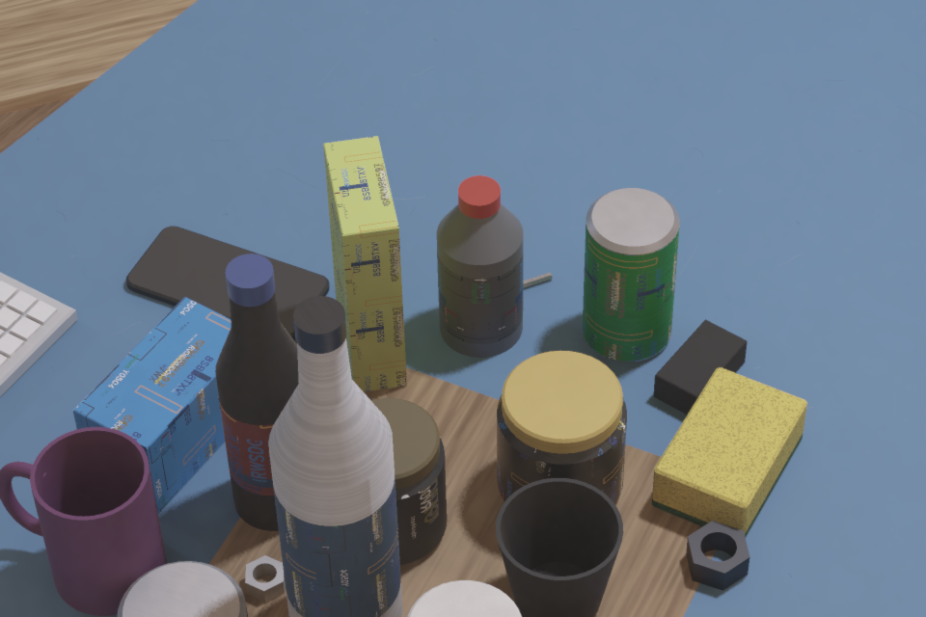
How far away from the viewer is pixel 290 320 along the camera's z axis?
1.74 meters

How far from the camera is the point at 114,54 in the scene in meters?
2.63

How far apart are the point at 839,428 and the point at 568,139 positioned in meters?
0.35

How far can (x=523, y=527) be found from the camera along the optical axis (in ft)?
5.13

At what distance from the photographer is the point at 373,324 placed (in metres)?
1.65

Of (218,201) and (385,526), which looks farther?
(218,201)

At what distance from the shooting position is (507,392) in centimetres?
157.6

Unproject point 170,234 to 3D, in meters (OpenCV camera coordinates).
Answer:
(-0.226, -0.057, 1.806)

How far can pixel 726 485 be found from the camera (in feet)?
5.22

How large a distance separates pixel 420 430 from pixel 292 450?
6.43 inches

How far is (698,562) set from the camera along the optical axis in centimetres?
157.4

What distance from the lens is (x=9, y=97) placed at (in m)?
2.59

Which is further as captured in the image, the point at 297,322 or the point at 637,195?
the point at 637,195

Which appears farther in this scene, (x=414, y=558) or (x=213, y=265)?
(x=213, y=265)

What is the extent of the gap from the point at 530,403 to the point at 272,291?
20.3cm

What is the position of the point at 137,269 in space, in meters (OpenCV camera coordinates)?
(-0.247, -0.030, 1.781)

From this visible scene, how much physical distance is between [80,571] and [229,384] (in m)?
0.16
